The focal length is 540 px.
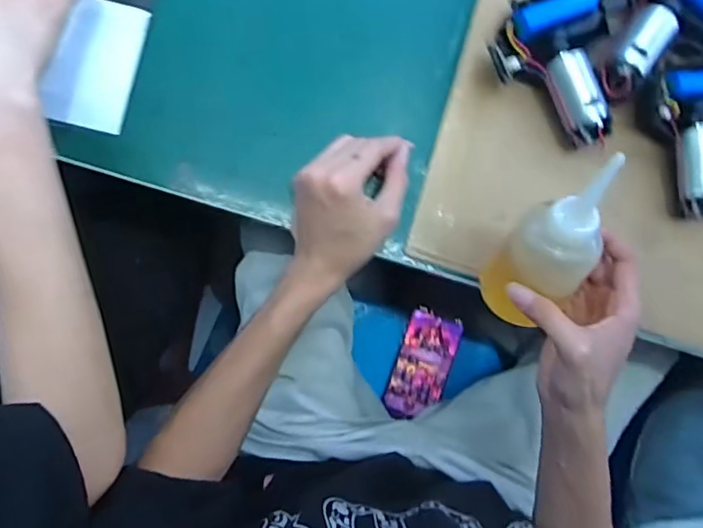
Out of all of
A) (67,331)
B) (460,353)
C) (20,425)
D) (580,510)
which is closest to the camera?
(20,425)

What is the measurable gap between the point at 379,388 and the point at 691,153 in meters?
0.451

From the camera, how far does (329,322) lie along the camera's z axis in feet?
1.919

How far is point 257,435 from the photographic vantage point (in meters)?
0.575

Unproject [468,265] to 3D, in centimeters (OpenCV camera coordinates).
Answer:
(9.9, 0.2, 45.5)

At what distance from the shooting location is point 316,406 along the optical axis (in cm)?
57.4

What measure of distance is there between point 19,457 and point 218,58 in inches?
14.32

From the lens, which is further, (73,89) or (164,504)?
(73,89)

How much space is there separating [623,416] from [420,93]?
0.450 metres

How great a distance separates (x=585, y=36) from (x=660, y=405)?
420mm

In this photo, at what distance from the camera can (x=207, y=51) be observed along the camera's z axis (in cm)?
49.4

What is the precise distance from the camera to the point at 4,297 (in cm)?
33.3

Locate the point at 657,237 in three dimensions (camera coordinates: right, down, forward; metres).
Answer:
(0.277, -0.024, 0.488)

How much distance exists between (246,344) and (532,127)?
31.7cm

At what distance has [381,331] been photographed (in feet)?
2.428

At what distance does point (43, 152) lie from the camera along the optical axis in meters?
0.343

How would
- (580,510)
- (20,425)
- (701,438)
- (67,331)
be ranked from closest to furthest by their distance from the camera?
1. (20,425)
2. (67,331)
3. (580,510)
4. (701,438)

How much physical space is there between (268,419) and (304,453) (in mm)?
53

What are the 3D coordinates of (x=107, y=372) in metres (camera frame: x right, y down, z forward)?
(-0.166, 0.074, 0.367)

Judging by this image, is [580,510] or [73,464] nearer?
[73,464]

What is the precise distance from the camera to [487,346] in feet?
2.461

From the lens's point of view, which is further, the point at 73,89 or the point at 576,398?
the point at 73,89

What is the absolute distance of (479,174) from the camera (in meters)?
0.517
